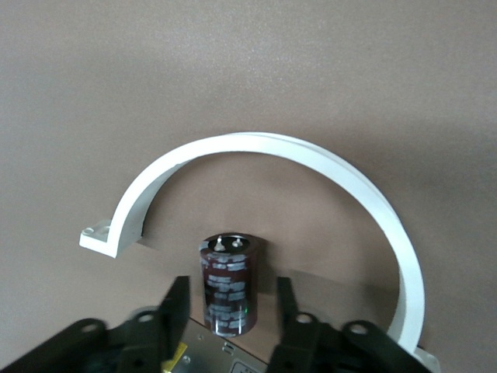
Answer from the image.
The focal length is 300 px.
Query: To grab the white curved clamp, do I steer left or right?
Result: left
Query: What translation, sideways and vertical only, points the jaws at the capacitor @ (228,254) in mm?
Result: left: 1, then up: 32
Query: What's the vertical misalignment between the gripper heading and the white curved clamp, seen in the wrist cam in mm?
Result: up: 38
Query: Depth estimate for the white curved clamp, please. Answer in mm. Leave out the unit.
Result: 161
